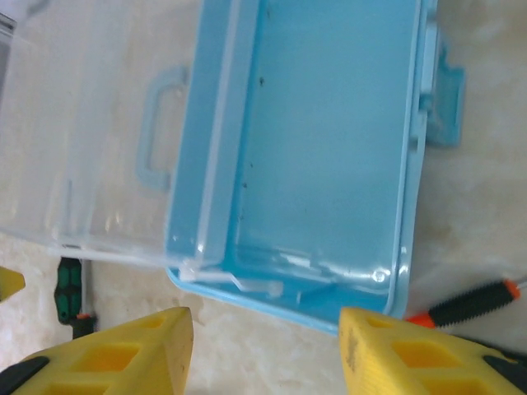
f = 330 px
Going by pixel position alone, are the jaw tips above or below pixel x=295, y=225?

The jaw tips appear below pixel x=295, y=225 in the shot.

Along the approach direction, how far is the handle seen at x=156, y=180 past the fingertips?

Approx. 24.9 centimetres.

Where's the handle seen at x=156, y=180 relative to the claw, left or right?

From what I can see, left.

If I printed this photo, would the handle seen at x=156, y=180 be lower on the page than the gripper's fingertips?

No.

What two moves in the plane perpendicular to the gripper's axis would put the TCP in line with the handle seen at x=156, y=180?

Go 11.2 centimetres to the left and 5.7 centimetres down.

